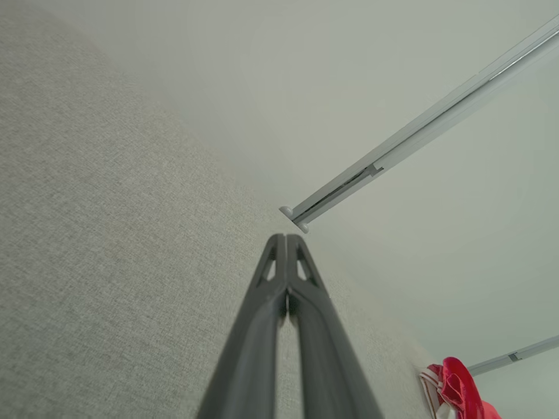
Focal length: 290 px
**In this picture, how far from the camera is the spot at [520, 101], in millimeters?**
roughly 613 millimeters

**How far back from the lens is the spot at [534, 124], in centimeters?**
roughly 63.2 centimeters

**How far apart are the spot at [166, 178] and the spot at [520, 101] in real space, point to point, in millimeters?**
roughly 768 millimeters

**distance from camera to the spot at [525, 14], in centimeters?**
roughly 52.9 centimeters

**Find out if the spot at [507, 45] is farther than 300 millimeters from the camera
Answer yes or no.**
yes

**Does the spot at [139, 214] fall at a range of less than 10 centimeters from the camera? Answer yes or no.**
no

